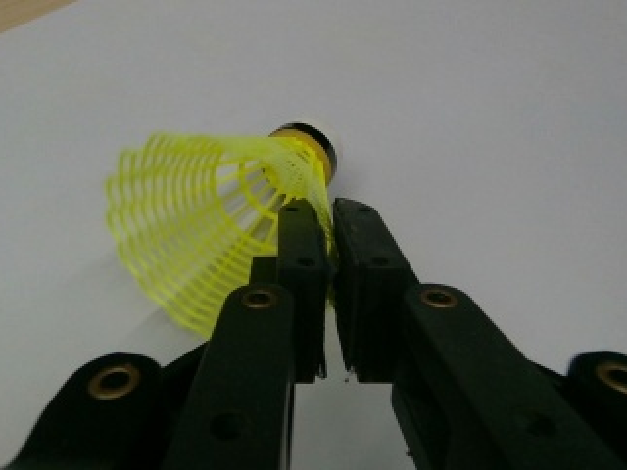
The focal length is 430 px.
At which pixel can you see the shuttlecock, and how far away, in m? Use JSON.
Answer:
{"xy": [194, 220], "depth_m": 0.132}

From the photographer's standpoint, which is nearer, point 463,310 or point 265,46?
point 463,310

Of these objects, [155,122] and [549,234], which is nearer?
[549,234]

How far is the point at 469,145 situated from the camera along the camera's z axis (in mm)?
174

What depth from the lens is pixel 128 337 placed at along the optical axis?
0.124 metres

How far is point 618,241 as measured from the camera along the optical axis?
150 millimetres

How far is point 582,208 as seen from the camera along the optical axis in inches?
6.21

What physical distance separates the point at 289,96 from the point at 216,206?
78mm

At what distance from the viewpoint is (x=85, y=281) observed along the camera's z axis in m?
0.134

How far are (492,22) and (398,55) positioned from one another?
0.062 m

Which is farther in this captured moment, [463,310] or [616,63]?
[616,63]

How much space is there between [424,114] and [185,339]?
0.133 meters

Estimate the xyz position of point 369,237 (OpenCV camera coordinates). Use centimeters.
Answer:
(1.1, 0.1, 8.7)

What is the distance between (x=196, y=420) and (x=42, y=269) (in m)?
0.117

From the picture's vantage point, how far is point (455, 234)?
150 mm

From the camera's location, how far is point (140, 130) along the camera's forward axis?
6.87 inches

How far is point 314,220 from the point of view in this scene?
102mm

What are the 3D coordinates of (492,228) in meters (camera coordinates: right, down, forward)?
(0.063, -0.002, 0.152)
